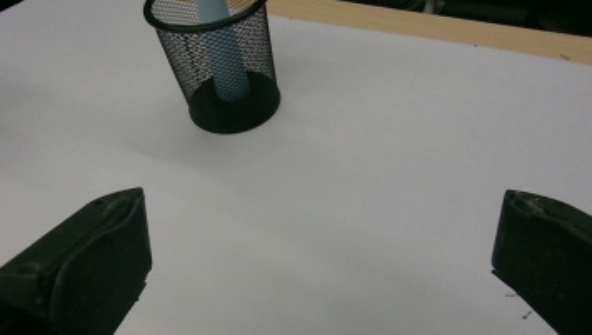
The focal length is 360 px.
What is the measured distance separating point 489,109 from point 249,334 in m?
0.253

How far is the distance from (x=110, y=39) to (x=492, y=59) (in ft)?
1.366

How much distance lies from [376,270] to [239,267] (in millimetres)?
84

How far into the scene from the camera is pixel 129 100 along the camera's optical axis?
346mm

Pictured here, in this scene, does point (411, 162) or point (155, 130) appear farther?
point (155, 130)

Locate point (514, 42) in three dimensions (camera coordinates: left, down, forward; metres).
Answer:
(-0.235, -0.134, 0.397)

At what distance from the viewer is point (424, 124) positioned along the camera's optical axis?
0.966 feet

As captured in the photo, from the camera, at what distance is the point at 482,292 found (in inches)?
8.00

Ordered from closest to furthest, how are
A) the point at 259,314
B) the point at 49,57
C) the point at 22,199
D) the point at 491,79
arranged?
the point at 259,314, the point at 22,199, the point at 491,79, the point at 49,57

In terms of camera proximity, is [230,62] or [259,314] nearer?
[259,314]

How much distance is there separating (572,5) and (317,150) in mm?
867

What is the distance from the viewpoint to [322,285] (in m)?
0.213

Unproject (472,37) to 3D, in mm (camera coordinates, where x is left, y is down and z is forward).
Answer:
(-197, -145, 411)

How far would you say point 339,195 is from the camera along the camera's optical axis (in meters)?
0.254

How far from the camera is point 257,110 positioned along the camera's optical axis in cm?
29.8

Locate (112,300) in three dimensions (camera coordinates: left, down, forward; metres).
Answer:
(0.036, 0.026, 0.069)

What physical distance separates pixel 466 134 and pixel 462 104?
3.6cm

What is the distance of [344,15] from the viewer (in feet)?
1.524

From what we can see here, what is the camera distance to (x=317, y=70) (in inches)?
13.89

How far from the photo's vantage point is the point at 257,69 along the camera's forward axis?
0.274 metres

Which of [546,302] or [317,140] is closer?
[546,302]

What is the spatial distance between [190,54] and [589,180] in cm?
28.3

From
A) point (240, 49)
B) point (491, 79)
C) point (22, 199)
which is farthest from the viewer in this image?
point (491, 79)
